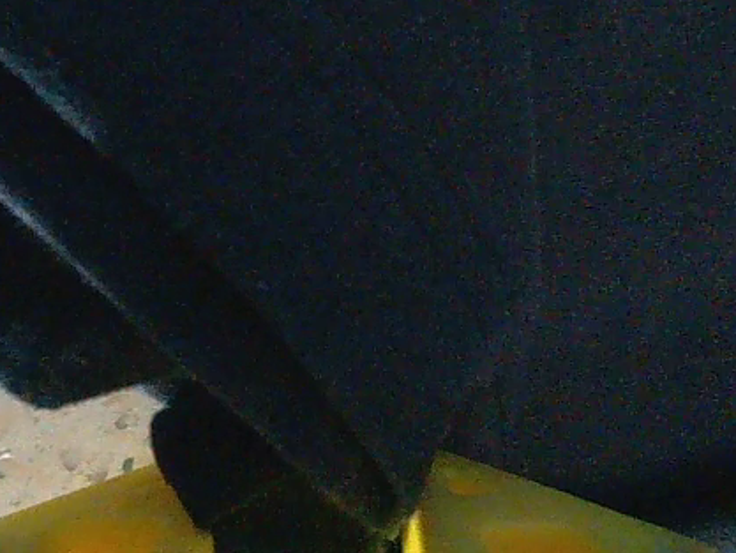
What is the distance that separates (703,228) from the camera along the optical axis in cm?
11.6

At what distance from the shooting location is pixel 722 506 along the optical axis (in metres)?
0.13

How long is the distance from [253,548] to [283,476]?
0.037 ft

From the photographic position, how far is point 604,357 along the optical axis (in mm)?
116

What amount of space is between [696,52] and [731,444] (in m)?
0.07

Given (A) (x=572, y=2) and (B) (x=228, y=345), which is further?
(A) (x=572, y=2)

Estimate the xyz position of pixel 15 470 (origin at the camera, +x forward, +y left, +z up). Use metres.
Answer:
(0.087, 0.046, -0.025)

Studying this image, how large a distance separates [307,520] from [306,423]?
0.050 ft

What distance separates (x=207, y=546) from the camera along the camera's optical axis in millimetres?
68

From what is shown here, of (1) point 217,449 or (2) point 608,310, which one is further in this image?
(2) point 608,310

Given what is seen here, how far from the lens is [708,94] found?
0.11 meters

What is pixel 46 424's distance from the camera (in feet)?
0.29

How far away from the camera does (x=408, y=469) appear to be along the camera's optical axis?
67mm

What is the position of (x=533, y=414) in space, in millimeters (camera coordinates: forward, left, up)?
(114, -26, -22)

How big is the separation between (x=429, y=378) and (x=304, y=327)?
0.02 metres

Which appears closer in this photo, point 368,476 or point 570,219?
point 368,476

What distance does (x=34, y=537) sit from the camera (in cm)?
6.6

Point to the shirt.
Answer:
(495, 161)
